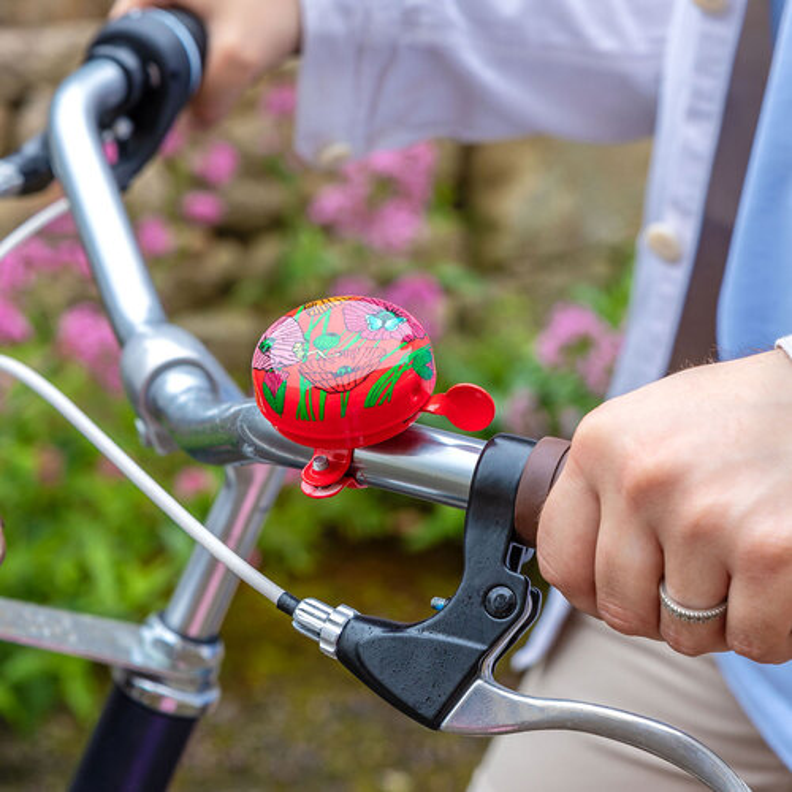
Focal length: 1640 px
The camera depth at the brown leather grip is 50.7 centimeters.
In this image, the depth of the red bell lever at pixel 463,407 is roughly 53.3 centimeters.
The straight-line distance between the red bell lever at pixel 463,407 and the surface at 335,415 is 4.7 centimeters.
The distance between the camera and the silver ring comes out to 47.7 centimeters.
Seen from the camera, the red bicycle bell at pixel 352,382 lies at a depth of 50.6 centimeters.
